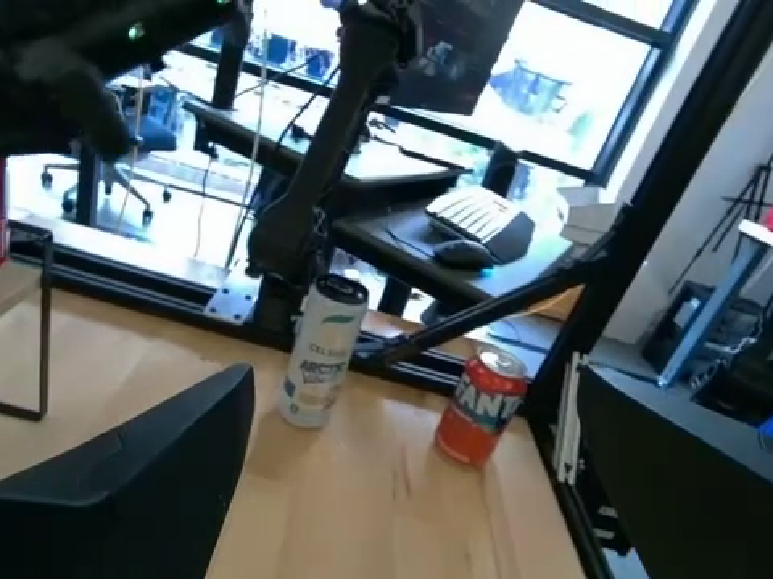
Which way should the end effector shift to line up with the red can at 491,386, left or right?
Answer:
Right, that's it.
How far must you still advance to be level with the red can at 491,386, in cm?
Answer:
Around 36.0 cm forward.
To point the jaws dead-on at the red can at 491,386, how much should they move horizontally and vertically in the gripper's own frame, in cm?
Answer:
It's 11.4 cm right and 20.7 cm down.
